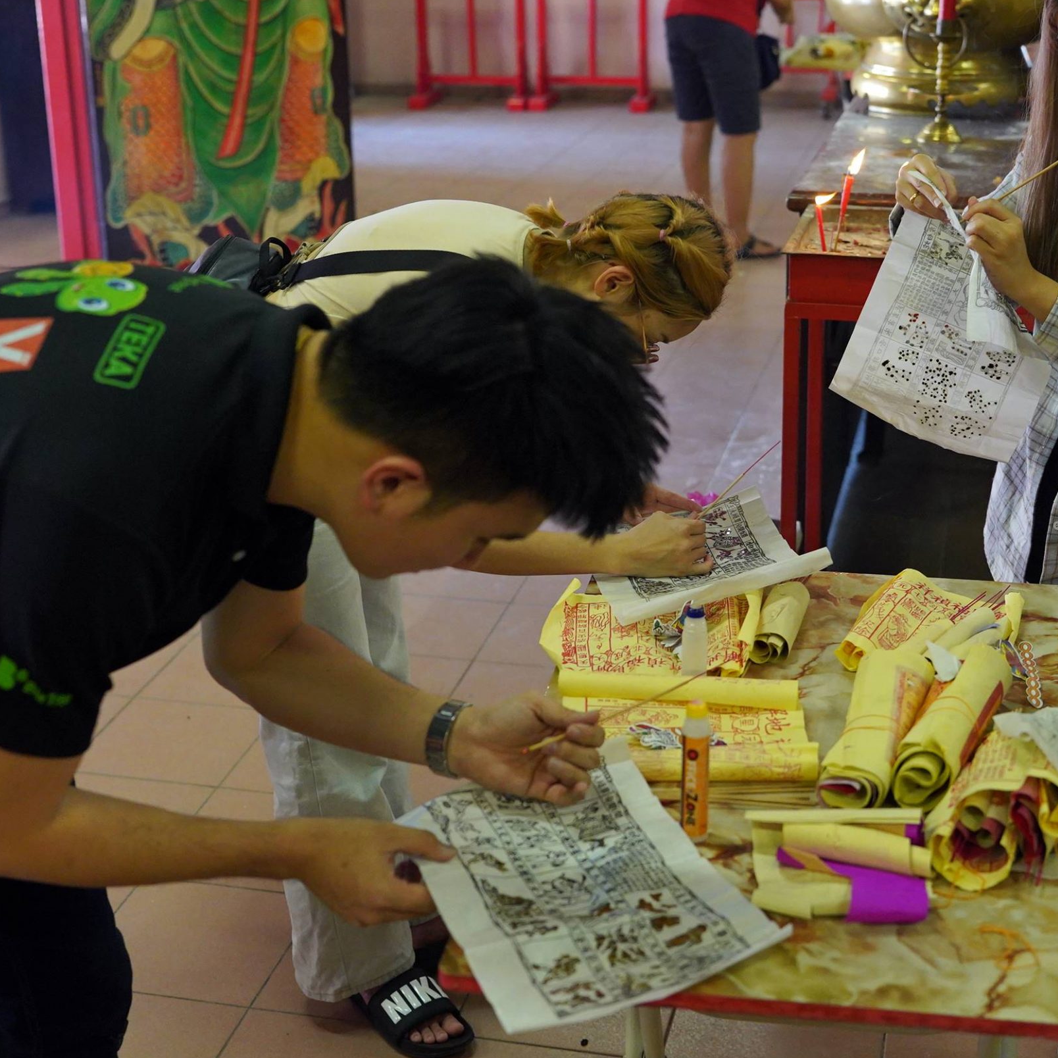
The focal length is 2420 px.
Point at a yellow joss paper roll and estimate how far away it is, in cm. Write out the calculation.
Position in the image: (683, 693)
Edge pixels: (558, 681), (796, 695)
Size in pixels = √((796 - 558)² + (695 - 681)²) = 238 px
Real size ≈ 27.8 cm
Distance from the camera = focal length · real size / size in pixels = 2420 · 27.8 / 238 = 282.7 cm
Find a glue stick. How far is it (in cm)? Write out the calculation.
Position in the image: (695, 771)
Edge pixels: (695, 840), (697, 702)
Size in pixels = √((697 - 695)² + (840 - 702)²) = 138 px
Real size ≈ 14.7 cm
Distance from the camera = focal length · real size / size in pixels = 2420 · 14.7 / 138 = 257.8 cm
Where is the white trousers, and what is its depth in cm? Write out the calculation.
Position in the image: (341, 781)
Edge pixels: (335, 535), (335, 1000)
Size in pixels = 1000 - 535 = 465 px
Real size ≈ 64.2 cm
Distance from the camera = focal length · real size / size in pixels = 2420 · 64.2 / 465 = 334.1 cm
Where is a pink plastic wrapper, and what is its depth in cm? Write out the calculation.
Position in the image: (877, 892)
Edge pixels: (780, 858), (928, 910)
Size in pixels = √((928 - 780)² + (910 - 858)²) = 157 px
Real size ≈ 15.9 cm
Distance from the camera = focal length · real size / size in pixels = 2420 · 15.9 / 157 = 245.1 cm
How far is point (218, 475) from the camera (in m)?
2.269
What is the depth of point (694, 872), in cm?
251.3
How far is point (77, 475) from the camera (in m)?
2.180
